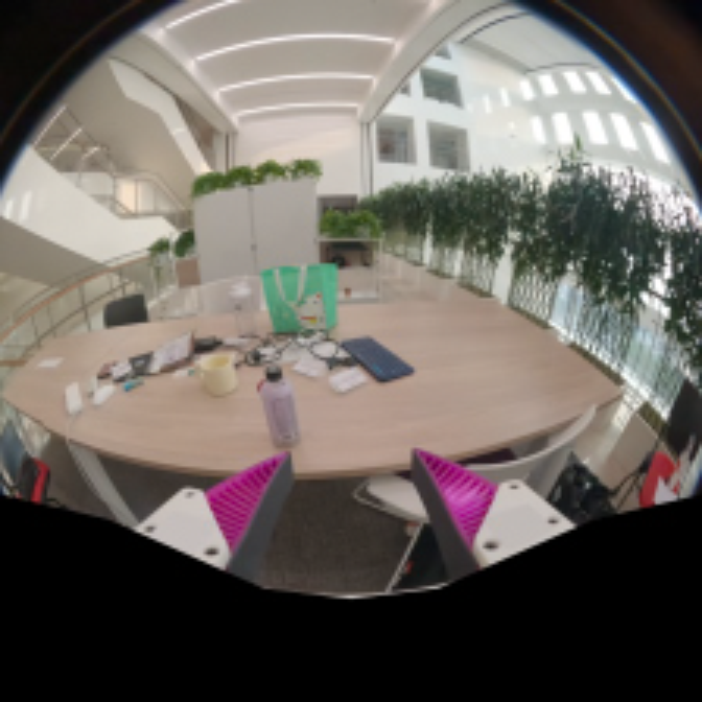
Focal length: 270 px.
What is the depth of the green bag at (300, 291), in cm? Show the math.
True span ≈ 22.7 cm
Edges: (299, 269), (303, 328)
Span in pixels = sqrt((303 - 299)^2 + (328 - 269)^2) = 59 px
Depth = focal length * true span / span in pixels = 270 * 22.7 / 59 = 103.9 cm
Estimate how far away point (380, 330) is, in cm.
110.0
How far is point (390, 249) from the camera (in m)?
5.192
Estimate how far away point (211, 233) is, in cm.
285.2
